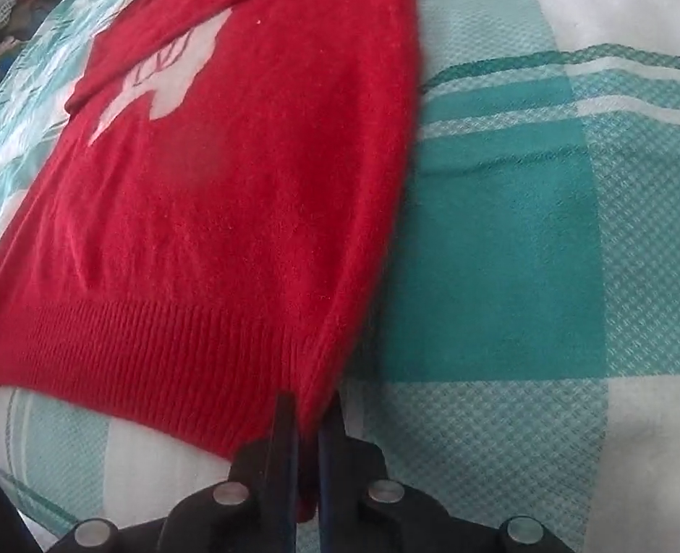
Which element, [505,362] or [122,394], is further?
[122,394]

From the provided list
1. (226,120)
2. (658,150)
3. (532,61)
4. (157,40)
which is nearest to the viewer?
(658,150)

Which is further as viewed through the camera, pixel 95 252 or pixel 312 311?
pixel 95 252

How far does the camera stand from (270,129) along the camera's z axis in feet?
0.532

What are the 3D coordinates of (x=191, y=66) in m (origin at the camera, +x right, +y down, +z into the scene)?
(-0.086, -0.126, 0.233)

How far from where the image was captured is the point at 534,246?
105mm

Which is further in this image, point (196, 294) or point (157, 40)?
point (157, 40)

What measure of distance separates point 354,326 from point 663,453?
8.3 cm

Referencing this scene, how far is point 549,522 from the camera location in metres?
0.083

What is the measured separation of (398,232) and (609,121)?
0.070m

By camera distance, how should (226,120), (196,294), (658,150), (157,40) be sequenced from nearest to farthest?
(658,150) → (196,294) → (226,120) → (157,40)

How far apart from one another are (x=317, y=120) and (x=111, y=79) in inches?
10.67

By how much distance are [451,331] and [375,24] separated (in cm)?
12.9

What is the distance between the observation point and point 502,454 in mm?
94

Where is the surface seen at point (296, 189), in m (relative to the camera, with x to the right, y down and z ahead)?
(-0.014, -0.028, 0.143)

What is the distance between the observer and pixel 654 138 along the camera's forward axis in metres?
0.094

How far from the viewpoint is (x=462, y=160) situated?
122 mm

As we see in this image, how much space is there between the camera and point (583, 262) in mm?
97

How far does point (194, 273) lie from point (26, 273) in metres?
0.177

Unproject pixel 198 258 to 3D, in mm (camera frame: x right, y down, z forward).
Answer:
(-51, -7, 154)

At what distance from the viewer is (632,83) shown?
101mm

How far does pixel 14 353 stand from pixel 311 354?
0.209 metres

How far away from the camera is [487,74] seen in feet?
0.415
